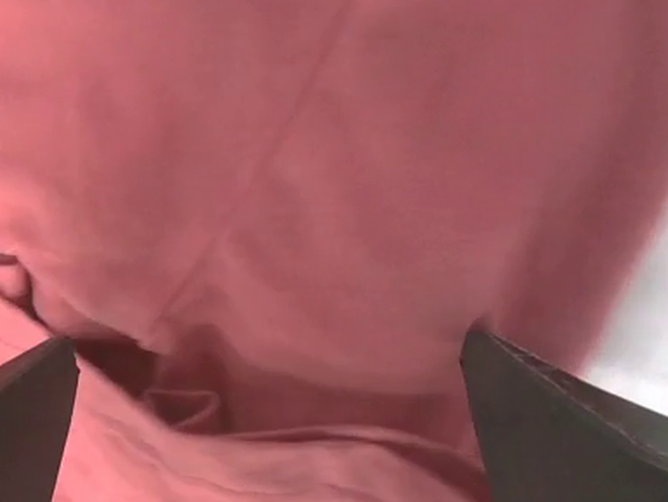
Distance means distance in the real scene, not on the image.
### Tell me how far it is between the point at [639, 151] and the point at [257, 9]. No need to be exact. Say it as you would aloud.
three inches

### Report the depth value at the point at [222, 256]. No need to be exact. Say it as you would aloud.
six inches

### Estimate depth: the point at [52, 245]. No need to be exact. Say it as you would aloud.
seven inches

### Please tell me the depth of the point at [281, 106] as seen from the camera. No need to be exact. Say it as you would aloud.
six inches

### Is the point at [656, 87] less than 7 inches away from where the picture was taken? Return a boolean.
true

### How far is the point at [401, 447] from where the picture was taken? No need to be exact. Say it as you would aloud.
six inches

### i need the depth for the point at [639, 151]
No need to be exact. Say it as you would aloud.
five inches

